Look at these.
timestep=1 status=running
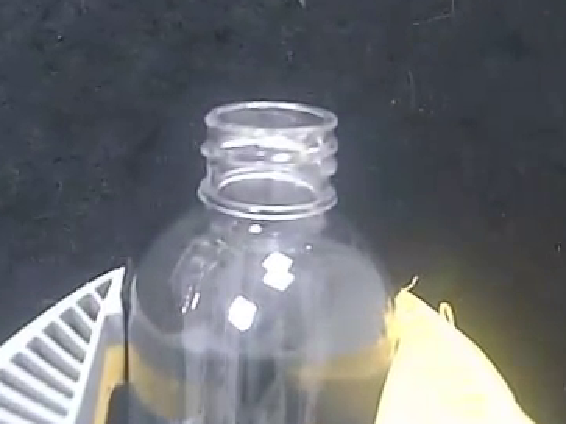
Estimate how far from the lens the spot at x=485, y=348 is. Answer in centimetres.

26.1

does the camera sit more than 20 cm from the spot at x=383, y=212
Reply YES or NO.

YES

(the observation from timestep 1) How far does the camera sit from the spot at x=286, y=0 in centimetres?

29.5

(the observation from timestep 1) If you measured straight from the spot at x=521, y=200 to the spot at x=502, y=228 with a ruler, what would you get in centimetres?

1.6

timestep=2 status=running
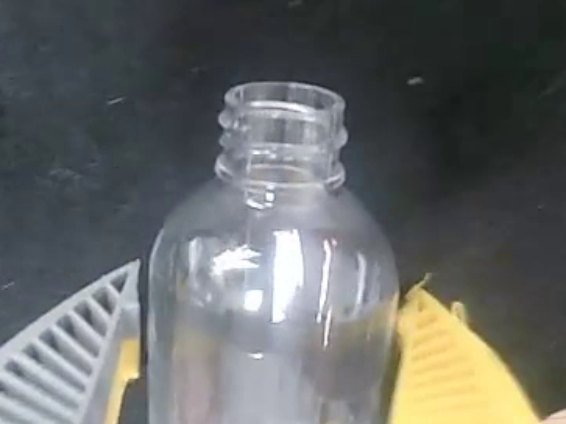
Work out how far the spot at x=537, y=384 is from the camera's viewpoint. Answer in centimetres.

18.9

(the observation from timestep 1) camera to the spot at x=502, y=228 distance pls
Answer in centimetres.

28.2

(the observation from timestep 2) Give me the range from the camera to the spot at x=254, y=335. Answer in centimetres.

10.8

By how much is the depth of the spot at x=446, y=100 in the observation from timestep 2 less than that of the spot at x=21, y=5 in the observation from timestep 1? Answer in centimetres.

11.6

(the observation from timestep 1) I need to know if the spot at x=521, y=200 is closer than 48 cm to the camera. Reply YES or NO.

YES

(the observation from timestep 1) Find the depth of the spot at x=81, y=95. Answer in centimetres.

25.3

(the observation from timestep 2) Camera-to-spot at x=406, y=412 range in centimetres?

10.2

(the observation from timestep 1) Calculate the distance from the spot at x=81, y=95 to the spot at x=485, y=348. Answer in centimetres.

17.1

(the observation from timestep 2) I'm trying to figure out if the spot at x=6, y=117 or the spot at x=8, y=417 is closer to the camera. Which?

spot at x=8, y=417

